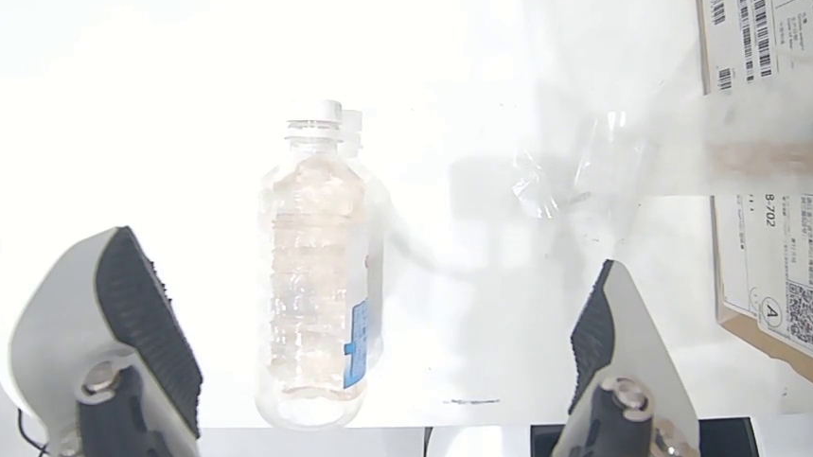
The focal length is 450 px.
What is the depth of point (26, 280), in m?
0.325
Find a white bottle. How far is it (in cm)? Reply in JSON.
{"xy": [313, 202], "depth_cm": 24.9}
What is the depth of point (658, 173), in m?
0.262
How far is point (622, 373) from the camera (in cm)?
9.3
